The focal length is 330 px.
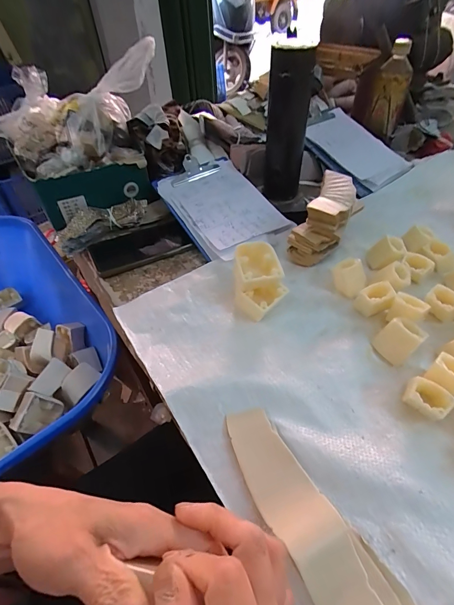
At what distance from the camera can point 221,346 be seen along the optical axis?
1.198ft

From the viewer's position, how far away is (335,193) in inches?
18.19

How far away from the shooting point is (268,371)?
33.6 cm

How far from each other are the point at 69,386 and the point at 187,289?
242mm

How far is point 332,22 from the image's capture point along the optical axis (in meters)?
0.870

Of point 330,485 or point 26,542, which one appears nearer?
point 26,542

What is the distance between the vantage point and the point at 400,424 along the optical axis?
30.7 cm

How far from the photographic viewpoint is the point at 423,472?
27.3cm

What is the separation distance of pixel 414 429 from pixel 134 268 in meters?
0.387

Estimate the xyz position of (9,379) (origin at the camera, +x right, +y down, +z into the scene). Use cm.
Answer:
(-30.9, 11.0, 46.3)

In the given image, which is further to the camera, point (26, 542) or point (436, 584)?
point (436, 584)

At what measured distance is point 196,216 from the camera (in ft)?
1.667

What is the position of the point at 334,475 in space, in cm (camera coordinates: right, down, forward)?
(9.0, 14.6, 27.4)

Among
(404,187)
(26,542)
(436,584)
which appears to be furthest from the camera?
(404,187)

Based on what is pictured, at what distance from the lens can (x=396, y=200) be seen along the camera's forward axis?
56.8 cm

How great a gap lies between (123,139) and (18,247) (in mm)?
381

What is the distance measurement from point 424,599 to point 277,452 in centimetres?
13.2

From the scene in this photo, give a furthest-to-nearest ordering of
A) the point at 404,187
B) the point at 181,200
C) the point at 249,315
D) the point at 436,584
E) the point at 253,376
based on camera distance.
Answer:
the point at 404,187, the point at 181,200, the point at 249,315, the point at 253,376, the point at 436,584

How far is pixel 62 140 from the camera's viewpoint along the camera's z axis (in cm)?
51.3

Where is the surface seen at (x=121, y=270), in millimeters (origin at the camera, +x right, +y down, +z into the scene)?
(-149, -46, 463)

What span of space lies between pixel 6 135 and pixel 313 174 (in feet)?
1.904

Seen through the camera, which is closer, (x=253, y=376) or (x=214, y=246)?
(x=253, y=376)

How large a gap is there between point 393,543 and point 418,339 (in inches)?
7.41
